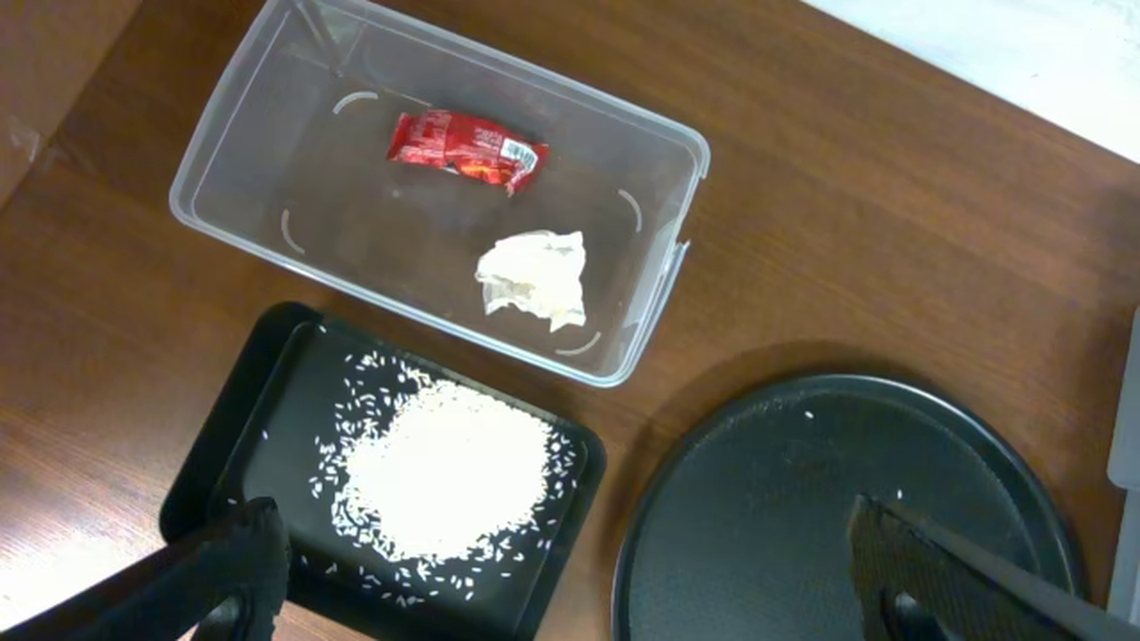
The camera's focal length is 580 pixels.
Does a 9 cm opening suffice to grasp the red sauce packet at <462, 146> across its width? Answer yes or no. yes
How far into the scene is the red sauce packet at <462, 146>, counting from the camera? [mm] 447 mm
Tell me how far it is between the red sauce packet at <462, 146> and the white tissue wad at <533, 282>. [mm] 120 mm
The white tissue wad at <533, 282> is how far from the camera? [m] 0.437 m
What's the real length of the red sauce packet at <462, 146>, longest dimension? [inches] 4.6 in
